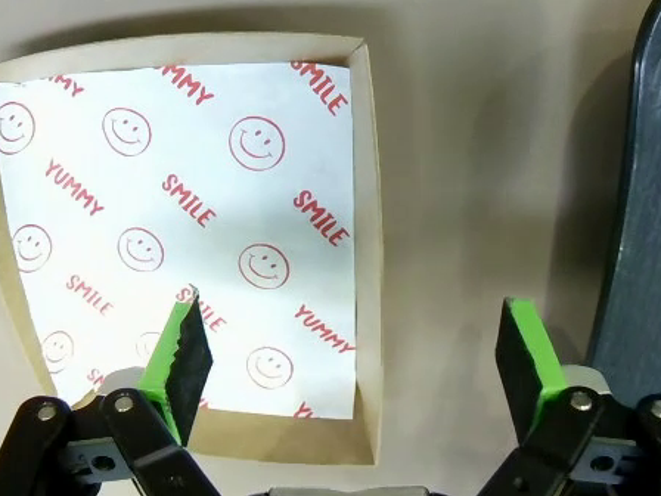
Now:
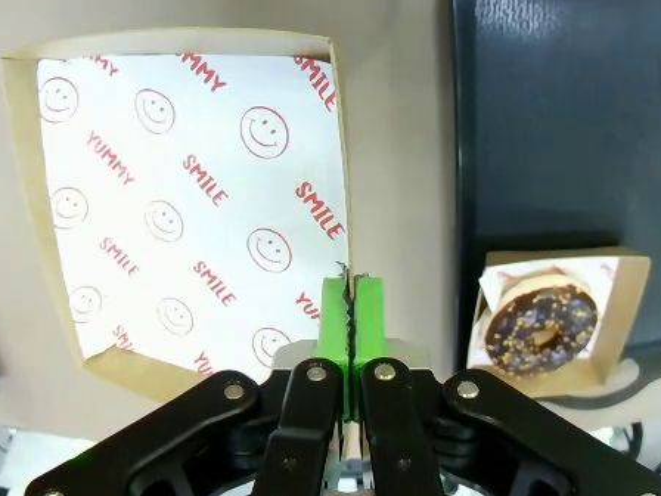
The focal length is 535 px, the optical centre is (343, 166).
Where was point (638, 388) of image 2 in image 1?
out of view
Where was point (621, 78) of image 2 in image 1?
out of view
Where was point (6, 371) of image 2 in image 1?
out of view
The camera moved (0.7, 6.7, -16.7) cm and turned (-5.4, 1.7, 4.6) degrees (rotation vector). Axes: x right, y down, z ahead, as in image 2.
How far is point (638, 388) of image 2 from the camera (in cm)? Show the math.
In image 1: out of view, so can't triangulate
Estimated depth ≈ 42.2 cm
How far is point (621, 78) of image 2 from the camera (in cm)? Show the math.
In image 1: out of view, so can't triangulate
Estimated depth ≈ 32.8 cm
